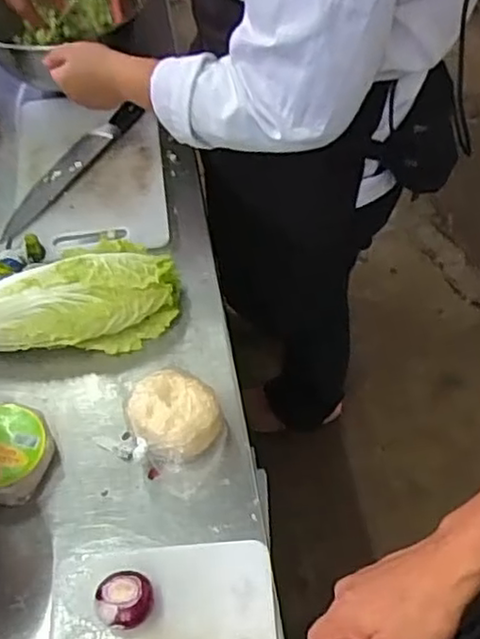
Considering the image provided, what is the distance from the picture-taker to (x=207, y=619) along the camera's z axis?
0.578 metres

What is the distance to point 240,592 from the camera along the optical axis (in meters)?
0.588

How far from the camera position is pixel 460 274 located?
72.12 inches

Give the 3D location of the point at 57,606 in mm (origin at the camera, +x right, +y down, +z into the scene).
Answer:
(-165, 259, 591)

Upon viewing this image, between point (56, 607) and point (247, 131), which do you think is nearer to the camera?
point (56, 607)

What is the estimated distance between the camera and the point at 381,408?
1595mm

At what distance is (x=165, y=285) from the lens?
75.8cm

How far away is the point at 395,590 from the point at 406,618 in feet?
0.064

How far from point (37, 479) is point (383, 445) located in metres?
1.051

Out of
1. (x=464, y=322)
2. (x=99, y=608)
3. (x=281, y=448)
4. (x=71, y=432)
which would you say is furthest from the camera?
(x=464, y=322)

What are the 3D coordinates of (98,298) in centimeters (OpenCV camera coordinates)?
(-15.2, -2.2, 72.9)

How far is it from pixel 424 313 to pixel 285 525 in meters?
0.676

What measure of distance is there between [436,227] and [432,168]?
1.149 metres

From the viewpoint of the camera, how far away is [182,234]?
34.68 inches

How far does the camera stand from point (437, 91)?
0.845 m

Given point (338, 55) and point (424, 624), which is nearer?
point (424, 624)

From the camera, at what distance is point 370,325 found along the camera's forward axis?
67.06 inches

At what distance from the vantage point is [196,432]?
0.647 m

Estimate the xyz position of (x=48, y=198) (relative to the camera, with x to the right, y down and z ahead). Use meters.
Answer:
(-0.257, -0.162, 0.919)

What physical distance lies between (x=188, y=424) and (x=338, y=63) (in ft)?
1.223

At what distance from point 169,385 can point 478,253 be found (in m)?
1.414

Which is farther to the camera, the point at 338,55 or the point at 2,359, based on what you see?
the point at 2,359

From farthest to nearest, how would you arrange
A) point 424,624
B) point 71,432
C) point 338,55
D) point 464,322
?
point 464,322, point 71,432, point 338,55, point 424,624
